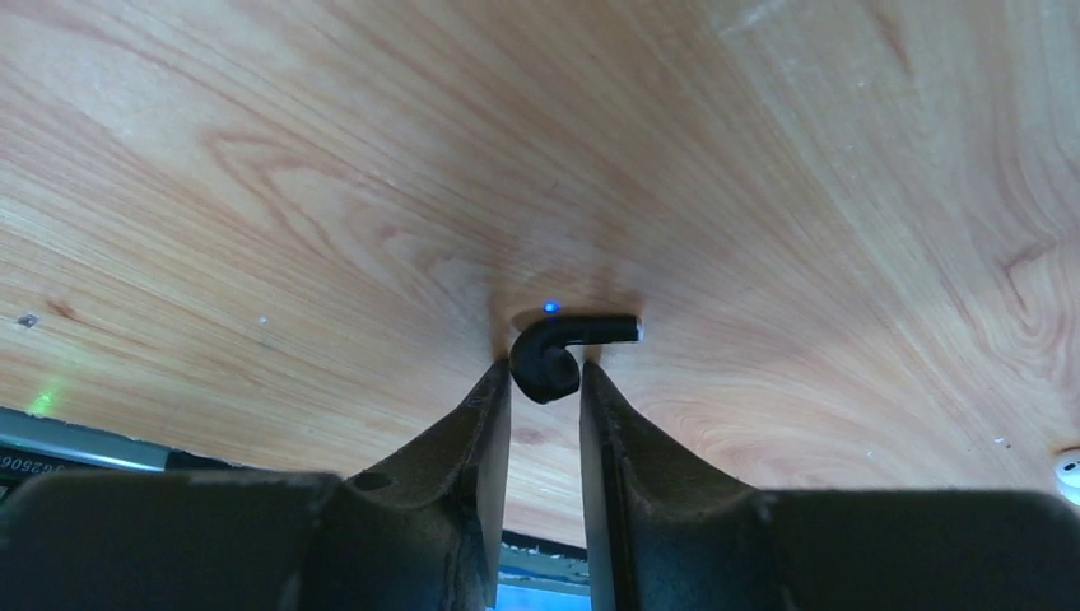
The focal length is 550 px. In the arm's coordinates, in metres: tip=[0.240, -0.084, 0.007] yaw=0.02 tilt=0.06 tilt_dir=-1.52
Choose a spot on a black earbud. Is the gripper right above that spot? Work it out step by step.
Black earbud: pixel (545, 369)
Spot straight below the gripper: (544, 375)
Gap right in the picture ≈ 0.000 m
Gap up in the picture ≈ 0.010 m
Picture right, in the arm's axes = (cos(yaw), sin(yaw)) = (cos(0.02), sin(0.02)) = (1.000, 0.020)
Picture up, in the arm's axes = (-sin(yaw), cos(yaw)) = (-0.020, 1.000)
Move = gap right × picture right + gap up × picture up = 0.000 × (1.000, 0.020) + 0.010 × (-0.020, 1.000) = (0.000, 0.010) m
Goal = tip + move = (0.240, -0.084) + (0.000, 0.010) = (0.240, -0.074) m
Length of the move = √(0.000² + 0.010²) = 0.010 m
Lined up (within 0.02 m)? 0.010 < 0.02, so yes
